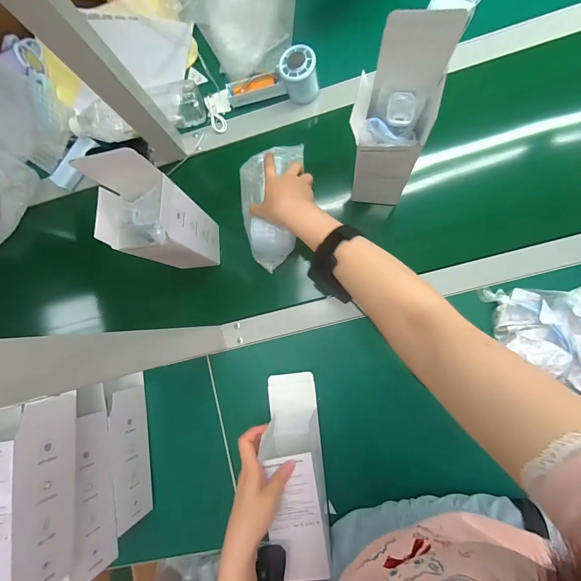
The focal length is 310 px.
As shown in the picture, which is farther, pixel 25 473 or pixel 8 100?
pixel 8 100

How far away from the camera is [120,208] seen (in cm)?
36.8

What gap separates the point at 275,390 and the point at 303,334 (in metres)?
0.112

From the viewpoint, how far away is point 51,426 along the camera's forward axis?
0.350 metres

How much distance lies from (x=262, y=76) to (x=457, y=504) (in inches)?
26.84

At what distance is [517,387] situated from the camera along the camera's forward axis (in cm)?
21.3

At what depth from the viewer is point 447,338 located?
0.251 m

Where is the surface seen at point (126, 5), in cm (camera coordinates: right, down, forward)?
(-30.7, -53.4, 57.5)

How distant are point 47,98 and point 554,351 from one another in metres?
0.908

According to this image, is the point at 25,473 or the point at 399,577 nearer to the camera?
the point at 399,577

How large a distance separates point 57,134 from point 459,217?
1370 mm

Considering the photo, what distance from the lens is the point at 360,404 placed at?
50.1cm

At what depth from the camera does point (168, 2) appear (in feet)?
1.841

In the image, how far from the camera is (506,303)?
1.441 ft

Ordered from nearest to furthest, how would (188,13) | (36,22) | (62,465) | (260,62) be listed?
(36,22)
(62,465)
(260,62)
(188,13)

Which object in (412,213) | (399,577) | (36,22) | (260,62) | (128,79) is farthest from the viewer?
(412,213)

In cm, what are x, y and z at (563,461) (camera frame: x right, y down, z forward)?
(14.0, 8.8, 15.8)

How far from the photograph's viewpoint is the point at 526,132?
1057mm

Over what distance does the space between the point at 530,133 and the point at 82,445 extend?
146.8 centimetres

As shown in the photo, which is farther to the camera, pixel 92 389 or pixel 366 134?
pixel 92 389

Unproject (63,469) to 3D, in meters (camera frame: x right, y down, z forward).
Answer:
(-0.267, 0.210, 0.361)

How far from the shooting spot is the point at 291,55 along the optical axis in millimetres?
470

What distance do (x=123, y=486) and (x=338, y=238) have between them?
0.468 meters
